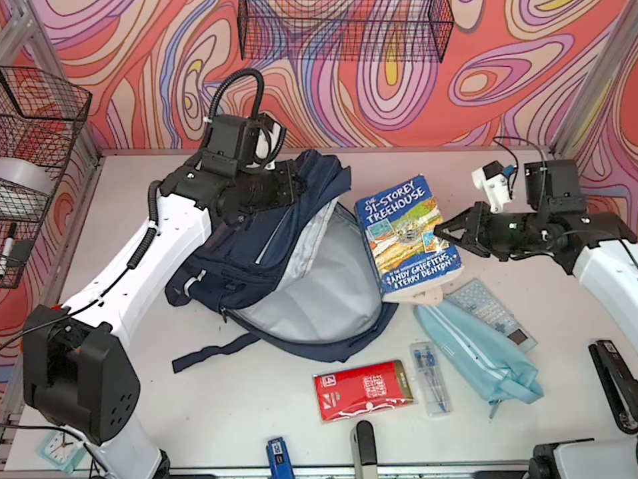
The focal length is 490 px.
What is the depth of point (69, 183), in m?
1.167
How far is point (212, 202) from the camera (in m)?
0.577
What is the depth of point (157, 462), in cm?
64.1
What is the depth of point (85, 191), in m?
1.211
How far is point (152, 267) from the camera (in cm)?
50.4
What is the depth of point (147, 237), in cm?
51.7
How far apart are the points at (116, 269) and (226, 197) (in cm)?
15.5
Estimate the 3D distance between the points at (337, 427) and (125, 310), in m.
0.505
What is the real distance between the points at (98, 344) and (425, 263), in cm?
51.3
